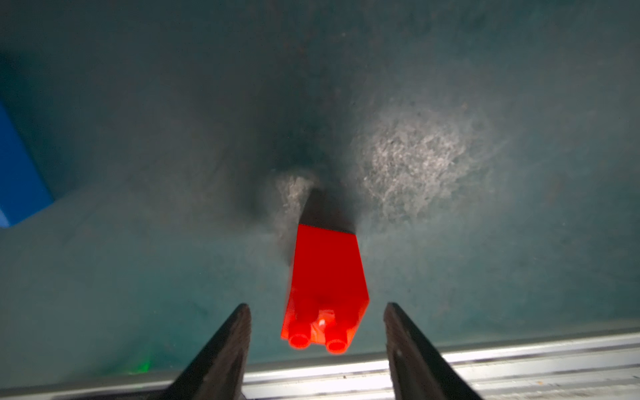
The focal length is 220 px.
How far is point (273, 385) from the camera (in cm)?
19.0
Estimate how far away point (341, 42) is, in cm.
7.9
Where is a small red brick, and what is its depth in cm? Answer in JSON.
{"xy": [325, 277], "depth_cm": 9.1}
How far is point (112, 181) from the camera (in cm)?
10.6
